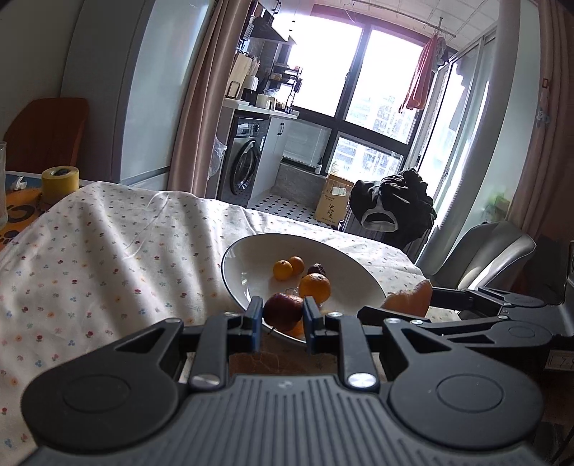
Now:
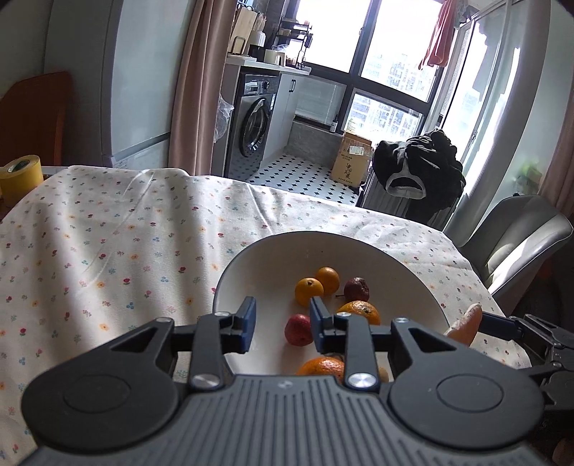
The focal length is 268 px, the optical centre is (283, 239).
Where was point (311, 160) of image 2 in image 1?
[296, 200]
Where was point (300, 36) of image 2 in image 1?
[290, 81]
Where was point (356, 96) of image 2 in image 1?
[340, 139]
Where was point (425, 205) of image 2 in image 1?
[398, 237]
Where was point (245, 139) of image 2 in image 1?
[236, 178]
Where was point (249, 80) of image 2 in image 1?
[242, 122]
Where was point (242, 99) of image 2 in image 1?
[234, 140]
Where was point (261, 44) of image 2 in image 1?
[254, 88]
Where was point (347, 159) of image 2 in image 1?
[329, 199]
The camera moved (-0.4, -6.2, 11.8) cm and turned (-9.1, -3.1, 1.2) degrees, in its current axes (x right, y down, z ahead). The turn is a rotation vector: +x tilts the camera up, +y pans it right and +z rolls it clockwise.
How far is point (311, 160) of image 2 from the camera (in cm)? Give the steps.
Same point in image 1: (296, 200)
Lens distortion: small
With the camera's turn undone = (296, 200) rotated by (9.1, 3.1, -1.2) degrees = (310, 154)
Disparity in y = 154 − 160 = -6 px, too small to triangulate
Depth by eye ≈ 267.1 cm
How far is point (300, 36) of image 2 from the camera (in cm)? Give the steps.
Same point in image 1: (290, 81)
Lens distortion: too large to triangulate
Depth by eye ≈ 205.1 cm
